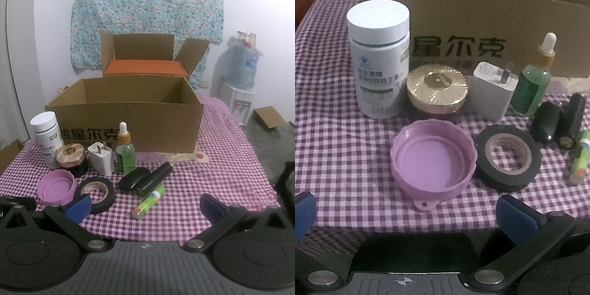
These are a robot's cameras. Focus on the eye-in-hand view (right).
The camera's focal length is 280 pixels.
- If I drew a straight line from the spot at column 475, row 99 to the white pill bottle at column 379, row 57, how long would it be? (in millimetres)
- 107 mm
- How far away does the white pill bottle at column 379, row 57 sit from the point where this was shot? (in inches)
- 8.2 in
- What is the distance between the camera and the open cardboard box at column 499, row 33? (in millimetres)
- 275 mm
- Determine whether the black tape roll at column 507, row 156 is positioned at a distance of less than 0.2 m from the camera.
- No
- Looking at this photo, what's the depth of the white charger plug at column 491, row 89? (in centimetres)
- 25.8 cm
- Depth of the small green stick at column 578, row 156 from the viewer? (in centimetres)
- 25.8 cm
